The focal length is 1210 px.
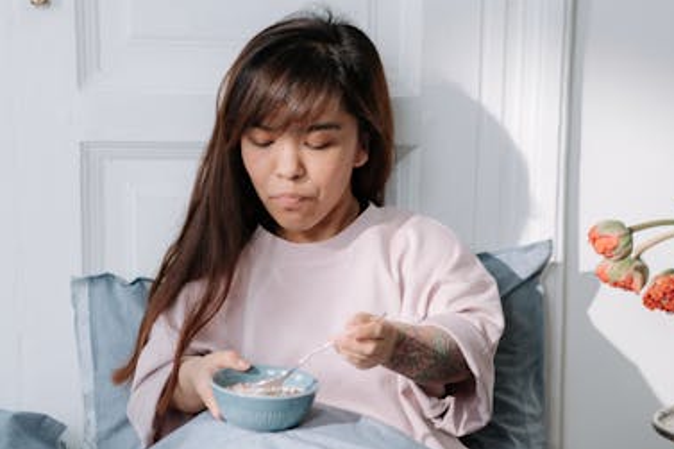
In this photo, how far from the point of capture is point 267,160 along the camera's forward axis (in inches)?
71.2

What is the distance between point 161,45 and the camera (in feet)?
6.58

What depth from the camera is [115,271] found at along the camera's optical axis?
6.66 ft

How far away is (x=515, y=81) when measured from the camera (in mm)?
1975

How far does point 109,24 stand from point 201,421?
0.75 metres

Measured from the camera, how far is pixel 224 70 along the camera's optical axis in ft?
6.56

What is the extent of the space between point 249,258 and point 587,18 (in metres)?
0.67

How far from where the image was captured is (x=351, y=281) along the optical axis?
1.83m

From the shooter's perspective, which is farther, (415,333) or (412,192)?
(412,192)

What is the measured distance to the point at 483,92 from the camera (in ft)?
6.50

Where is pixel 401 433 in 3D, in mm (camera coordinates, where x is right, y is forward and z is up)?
(82, 1518, -265)

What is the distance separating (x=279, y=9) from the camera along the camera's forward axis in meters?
1.99

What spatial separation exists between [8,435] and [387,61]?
84 cm

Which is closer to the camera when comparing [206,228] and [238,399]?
[238,399]

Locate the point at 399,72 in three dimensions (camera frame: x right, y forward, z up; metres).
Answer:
(0.10, 1.99, 0.25)

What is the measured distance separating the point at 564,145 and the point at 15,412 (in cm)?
97

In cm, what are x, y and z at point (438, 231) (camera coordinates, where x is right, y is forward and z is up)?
(16, 186, -1)

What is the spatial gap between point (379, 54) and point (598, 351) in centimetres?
61

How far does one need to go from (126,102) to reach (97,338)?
1.30 ft

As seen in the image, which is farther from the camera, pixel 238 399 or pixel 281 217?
pixel 281 217

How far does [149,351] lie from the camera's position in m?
1.78
